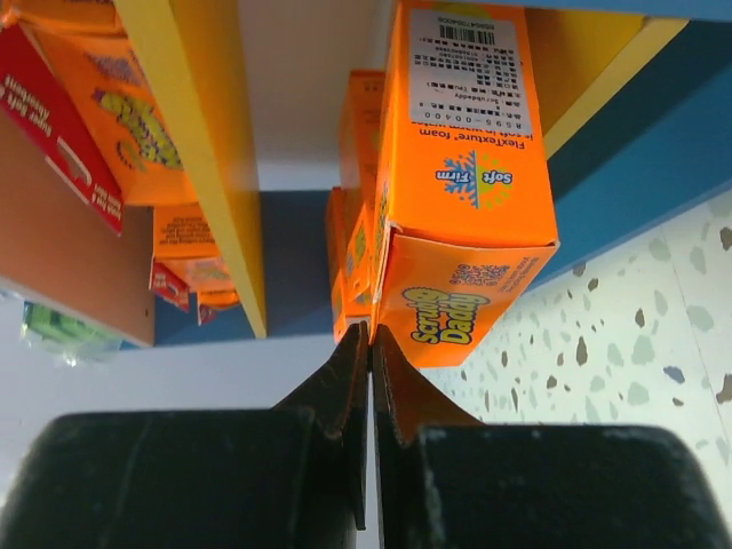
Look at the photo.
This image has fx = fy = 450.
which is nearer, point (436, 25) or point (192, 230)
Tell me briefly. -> Going with point (436, 25).
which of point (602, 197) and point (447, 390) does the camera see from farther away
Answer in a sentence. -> It would be point (447, 390).
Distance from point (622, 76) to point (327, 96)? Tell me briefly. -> Somewhere around 13.7 inches.
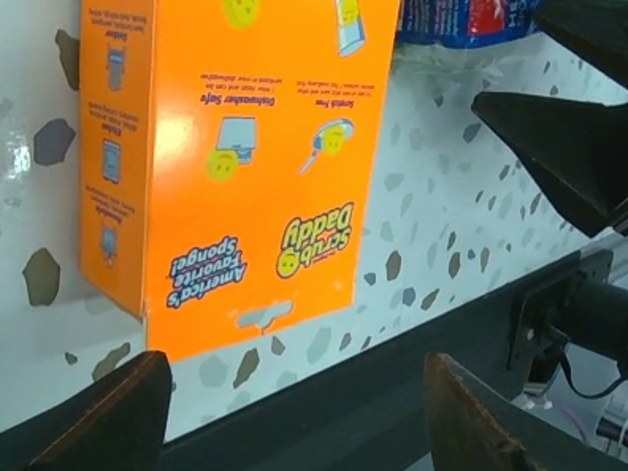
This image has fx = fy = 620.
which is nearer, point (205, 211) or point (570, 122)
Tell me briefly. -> Going with point (205, 211).
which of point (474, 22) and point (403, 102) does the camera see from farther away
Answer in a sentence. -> It would be point (403, 102).
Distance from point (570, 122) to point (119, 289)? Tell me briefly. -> Somewhere around 8.7 inches.
